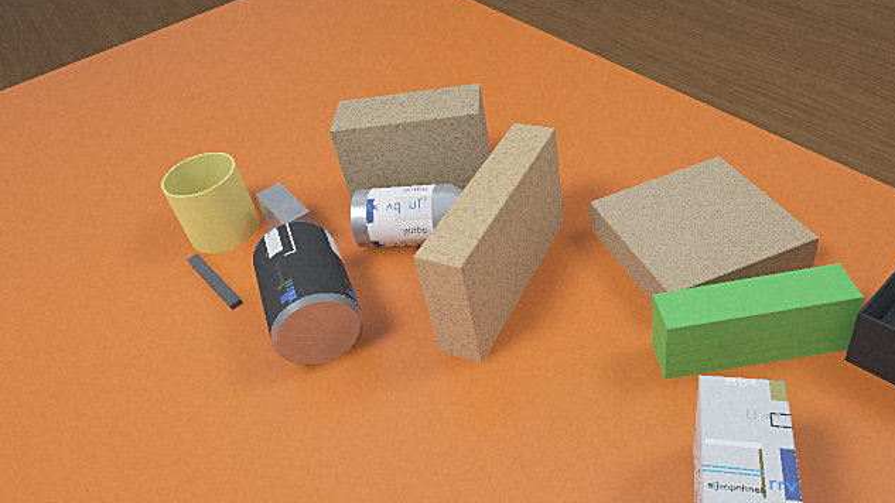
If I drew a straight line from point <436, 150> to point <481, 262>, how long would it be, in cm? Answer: About 19 centimeters
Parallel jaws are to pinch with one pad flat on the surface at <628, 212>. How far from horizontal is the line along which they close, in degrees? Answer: About 90°
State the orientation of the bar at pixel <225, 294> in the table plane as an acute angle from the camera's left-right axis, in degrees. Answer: About 50°
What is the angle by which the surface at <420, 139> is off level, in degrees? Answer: About 90°
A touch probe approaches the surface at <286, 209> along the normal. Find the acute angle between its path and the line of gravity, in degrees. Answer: About 0°
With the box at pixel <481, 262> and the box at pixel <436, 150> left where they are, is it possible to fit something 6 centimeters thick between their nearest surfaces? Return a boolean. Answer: False
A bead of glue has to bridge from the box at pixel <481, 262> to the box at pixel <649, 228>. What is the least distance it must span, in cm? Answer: About 3 centimeters
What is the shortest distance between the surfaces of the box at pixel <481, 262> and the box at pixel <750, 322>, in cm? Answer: About 12 centimeters
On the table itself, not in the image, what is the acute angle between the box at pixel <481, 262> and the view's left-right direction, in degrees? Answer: About 62°
